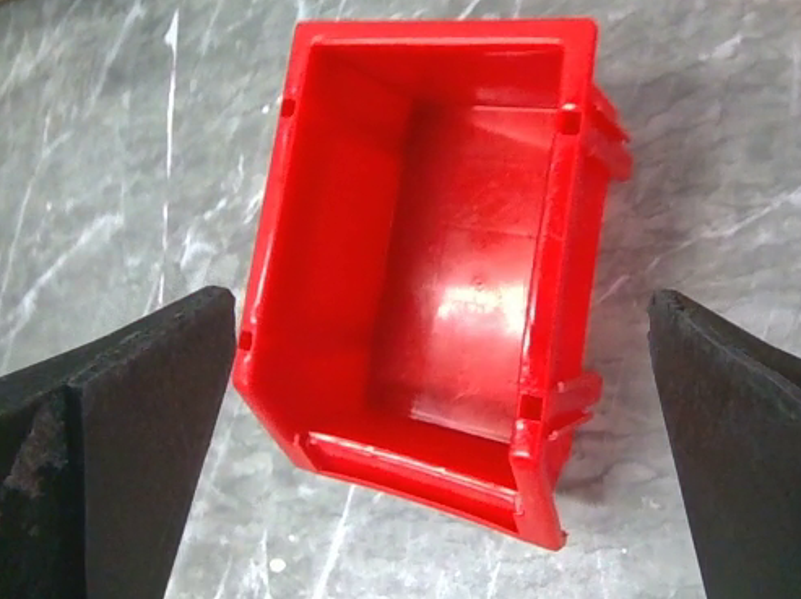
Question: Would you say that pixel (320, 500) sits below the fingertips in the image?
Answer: Yes.

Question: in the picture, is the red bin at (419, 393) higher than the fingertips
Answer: No.

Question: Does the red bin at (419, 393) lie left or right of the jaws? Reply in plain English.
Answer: Looks like left.

